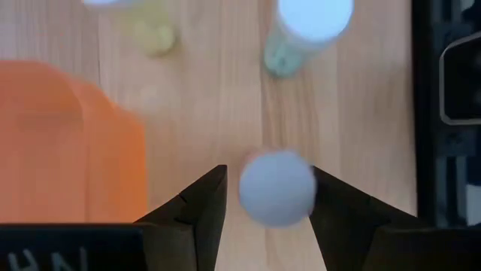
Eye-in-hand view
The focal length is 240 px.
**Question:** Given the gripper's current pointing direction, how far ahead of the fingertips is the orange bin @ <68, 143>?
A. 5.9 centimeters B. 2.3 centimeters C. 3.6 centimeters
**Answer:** C.

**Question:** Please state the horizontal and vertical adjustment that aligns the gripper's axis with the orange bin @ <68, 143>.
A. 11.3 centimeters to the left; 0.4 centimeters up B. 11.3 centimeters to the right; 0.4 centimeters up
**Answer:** A.

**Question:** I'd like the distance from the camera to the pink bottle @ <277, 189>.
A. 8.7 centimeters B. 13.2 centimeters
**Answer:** A.

